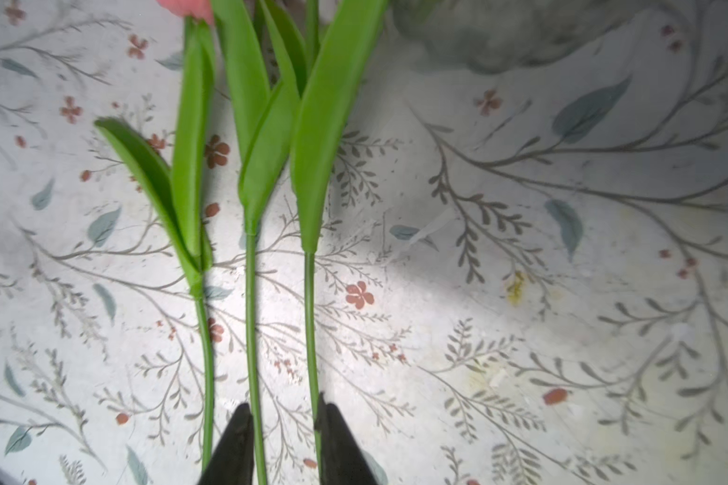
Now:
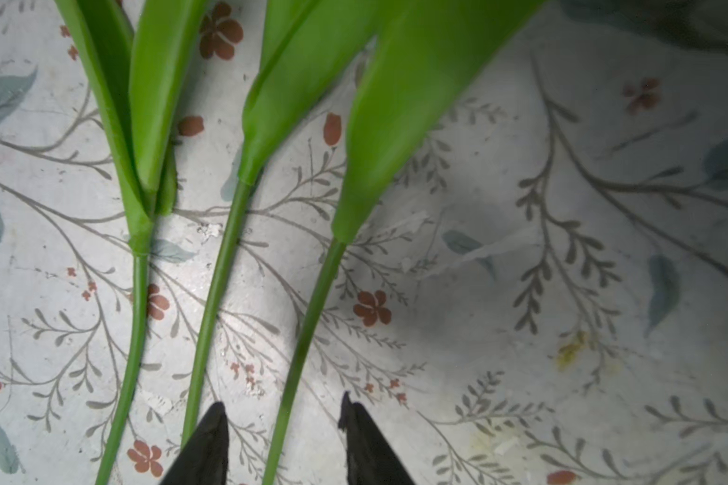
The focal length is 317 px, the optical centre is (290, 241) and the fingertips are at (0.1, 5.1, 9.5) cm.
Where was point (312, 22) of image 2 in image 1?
[263, 133]
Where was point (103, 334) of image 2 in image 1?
[186, 362]
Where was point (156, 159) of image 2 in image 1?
[196, 235]
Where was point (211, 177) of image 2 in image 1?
[231, 237]
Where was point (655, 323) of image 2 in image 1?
[572, 249]
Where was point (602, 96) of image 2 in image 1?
[461, 110]
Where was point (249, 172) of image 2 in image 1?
[251, 227]
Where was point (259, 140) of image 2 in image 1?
[252, 206]
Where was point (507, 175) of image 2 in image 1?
[418, 178]
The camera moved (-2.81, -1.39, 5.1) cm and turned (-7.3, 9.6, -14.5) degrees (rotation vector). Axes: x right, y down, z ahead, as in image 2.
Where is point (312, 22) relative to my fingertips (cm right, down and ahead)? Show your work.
In image 1: (263, 133)
Lens distortion: small
With the camera's turn undone = (263, 133) rotated by (7.3, -9.6, 14.5) degrees = (242, 72)
Parallax in x = 242 - 312 = -70 px
Pixels from centre = 242 - 290 = -48 px
Depth = (focal length * move right - pixels from centre * move ahead) / parallax = (317 * (-2.81) - (-48) * 5.1) / (-70) = (-890.77 - (-244.8)) / (-70) = -645.97 / (-70) = 9.2 cm
Right of the camera: about 0.7 cm
Down from the camera: about -6.0 cm
Offset = (right, down, depth) - fingertips = (0.7, -6.0, 9.2) - (0.1, 5.1, 9.5) = (0.6, -11.1, -0.3) cm
If I closed now, would that point be between the fingertips? no
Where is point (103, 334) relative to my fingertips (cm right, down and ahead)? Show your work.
In image 1: (186, 362)
Lens distortion: small, but non-square pixels can throw off triangulation
Depth by eye: about 13.3 cm
Right of the camera: about -7.8 cm
Down from the camera: about 3.7 cm
Offset = (right, down, depth) - fingertips = (-7.8, 3.7, 13.3) - (0.1, 5.1, 9.5) = (-7.9, -1.4, 3.8) cm
If I closed now, would that point be between the fingertips? no
